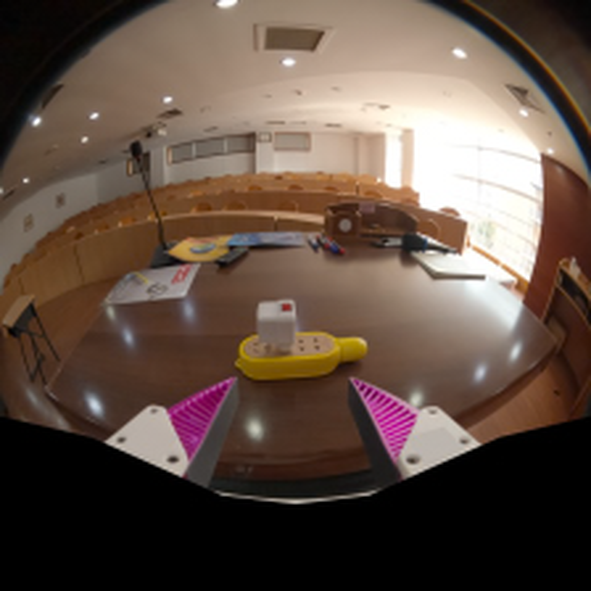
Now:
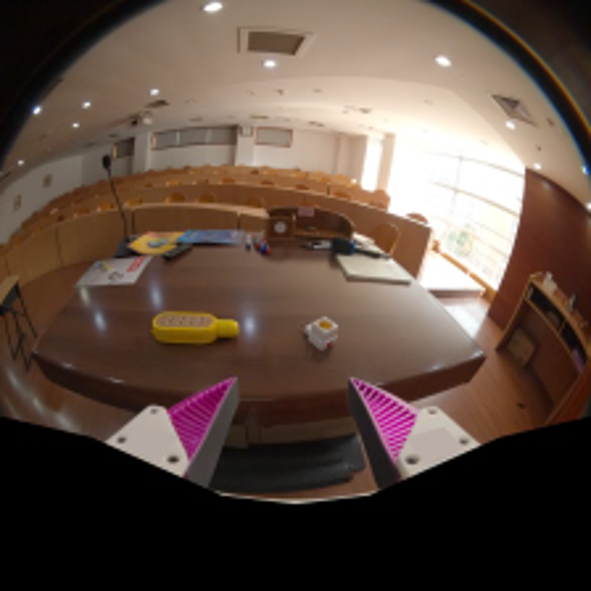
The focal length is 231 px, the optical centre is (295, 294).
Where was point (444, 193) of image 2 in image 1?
[468, 185]
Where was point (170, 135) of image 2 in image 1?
[185, 148]
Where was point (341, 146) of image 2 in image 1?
[360, 146]
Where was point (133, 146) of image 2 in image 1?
[148, 161]
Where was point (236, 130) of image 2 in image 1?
[252, 138]
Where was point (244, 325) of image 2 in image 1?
[361, 341]
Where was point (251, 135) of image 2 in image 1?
[270, 141]
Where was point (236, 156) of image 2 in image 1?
[256, 164]
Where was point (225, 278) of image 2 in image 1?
[307, 283]
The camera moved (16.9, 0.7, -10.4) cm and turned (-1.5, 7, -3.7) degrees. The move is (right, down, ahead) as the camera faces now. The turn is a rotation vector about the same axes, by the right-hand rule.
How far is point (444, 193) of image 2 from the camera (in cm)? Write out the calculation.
In image 1: (468, 185)
Lens distortion: too large to triangulate
Estimated depth ≈ 410.2 cm
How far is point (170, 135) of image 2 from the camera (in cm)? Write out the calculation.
In image 1: (185, 148)
Lens distortion: too large to triangulate
Estimated depth ≈ 542.2 cm
